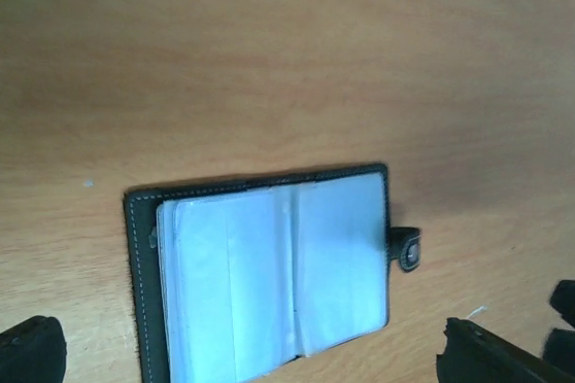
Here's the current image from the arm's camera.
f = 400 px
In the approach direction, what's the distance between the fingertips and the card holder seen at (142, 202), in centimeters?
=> approximately 8.3 centimeters
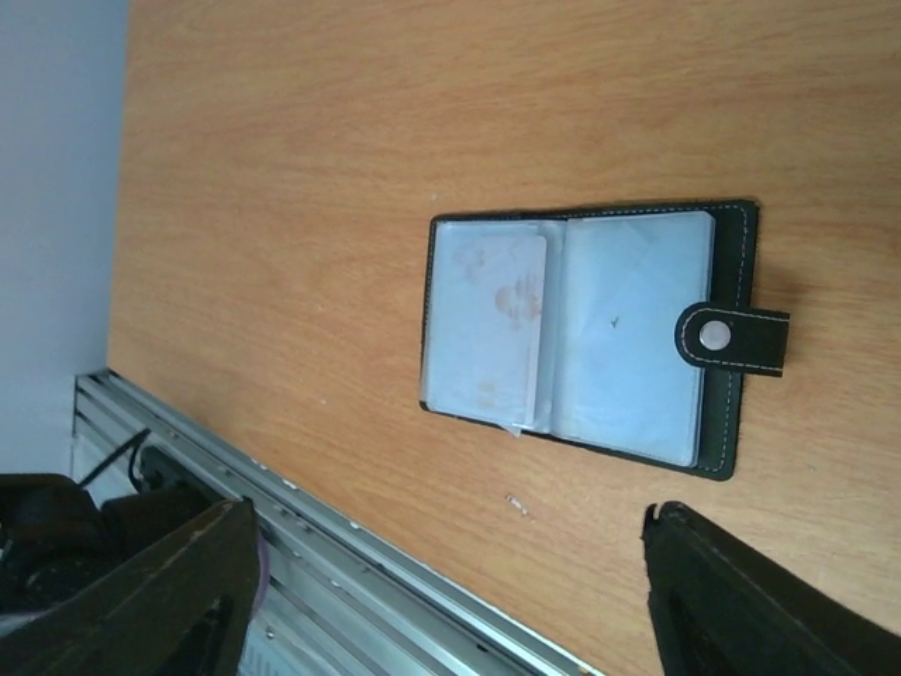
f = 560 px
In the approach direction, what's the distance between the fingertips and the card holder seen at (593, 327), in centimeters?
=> approximately 13.9 centimeters
